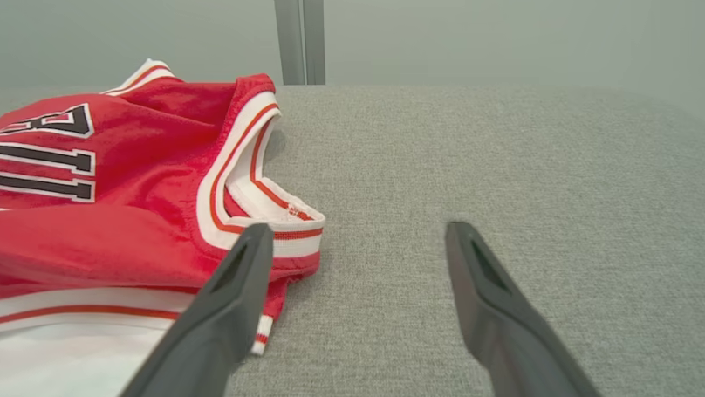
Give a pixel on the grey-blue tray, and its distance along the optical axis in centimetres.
I'd need a view that shows the grey-blue tray, and this one doesn't.
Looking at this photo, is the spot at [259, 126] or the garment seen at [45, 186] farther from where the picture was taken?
The spot at [259, 126]
